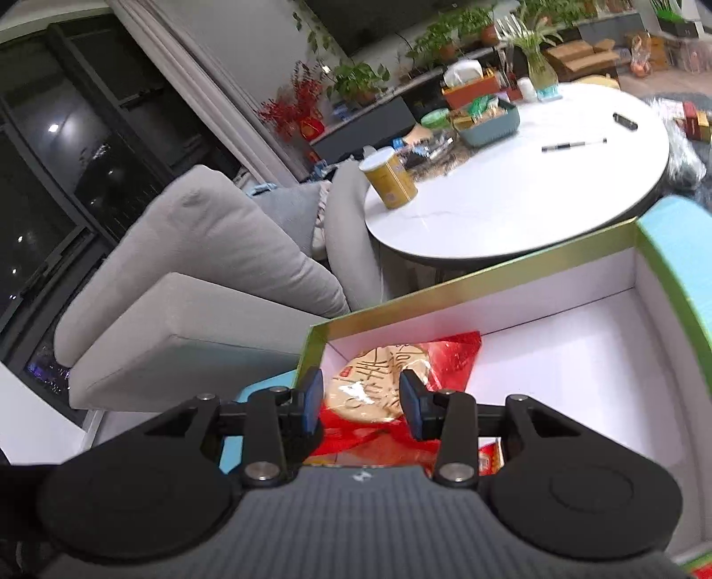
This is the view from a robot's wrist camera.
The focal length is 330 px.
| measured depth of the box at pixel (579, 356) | 7.8 in |
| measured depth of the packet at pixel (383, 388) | 8.5 in |
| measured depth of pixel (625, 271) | 7.4 in |
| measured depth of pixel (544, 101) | 26.6 in |
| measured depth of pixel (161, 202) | 14.0 in |
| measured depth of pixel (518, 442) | 2.6 in |
